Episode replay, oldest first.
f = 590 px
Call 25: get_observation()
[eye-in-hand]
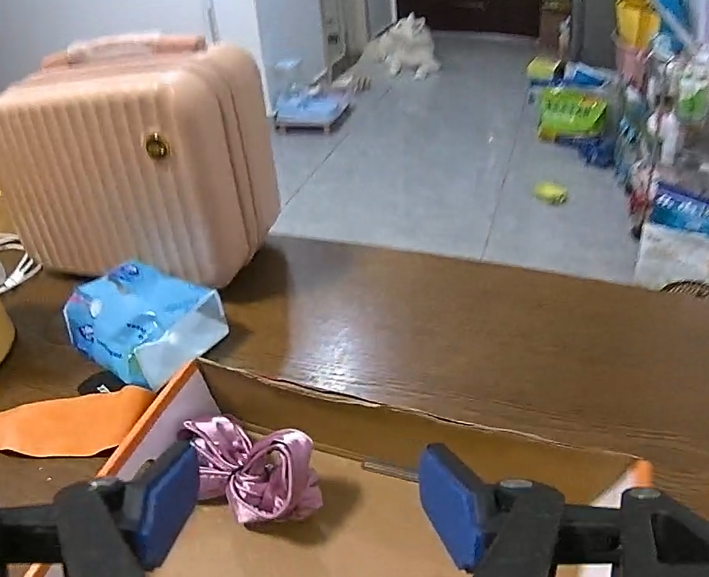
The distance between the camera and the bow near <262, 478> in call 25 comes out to 0.38 m.
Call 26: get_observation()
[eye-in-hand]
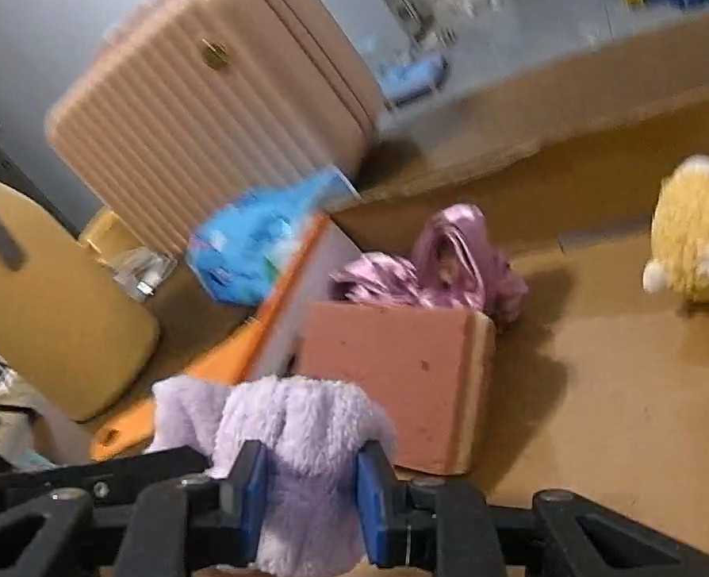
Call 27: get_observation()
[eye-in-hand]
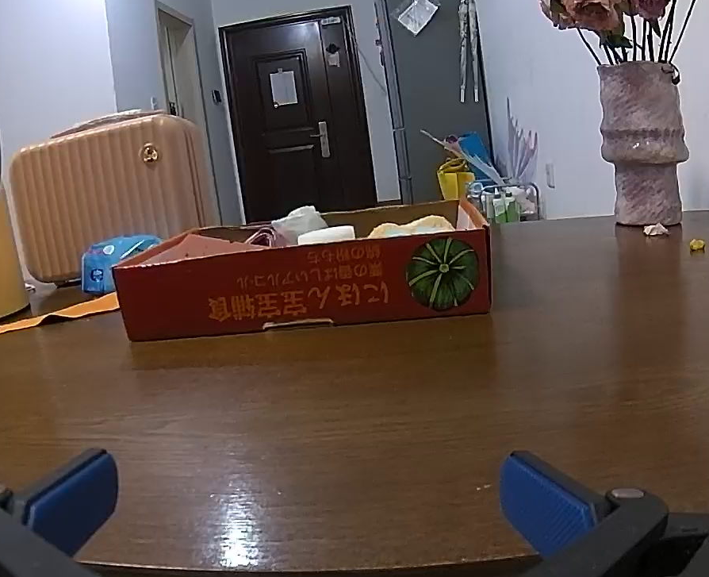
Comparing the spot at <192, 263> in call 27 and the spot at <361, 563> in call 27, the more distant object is the spot at <192, 263> in call 27.
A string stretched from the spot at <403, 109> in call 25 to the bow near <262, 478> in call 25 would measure 2.92 m.
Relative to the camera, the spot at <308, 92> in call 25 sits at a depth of 3.08 m.
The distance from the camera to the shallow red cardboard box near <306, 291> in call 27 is 0.48 m.
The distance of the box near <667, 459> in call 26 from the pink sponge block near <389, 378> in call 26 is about 0.13 m.
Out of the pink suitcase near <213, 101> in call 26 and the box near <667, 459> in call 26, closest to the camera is the box.
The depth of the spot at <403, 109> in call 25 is 3.07 m.
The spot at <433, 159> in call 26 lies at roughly 0.50 m from the camera.
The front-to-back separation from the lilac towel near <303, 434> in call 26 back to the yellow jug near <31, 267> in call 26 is 0.32 m.
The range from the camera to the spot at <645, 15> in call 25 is 2.06 m.
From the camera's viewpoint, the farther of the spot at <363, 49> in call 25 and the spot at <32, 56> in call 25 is the spot at <363, 49> in call 25.
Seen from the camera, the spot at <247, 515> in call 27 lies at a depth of 0.24 m.
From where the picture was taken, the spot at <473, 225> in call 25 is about 2.11 m away.
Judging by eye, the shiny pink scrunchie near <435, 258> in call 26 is 0.29 m from the camera.
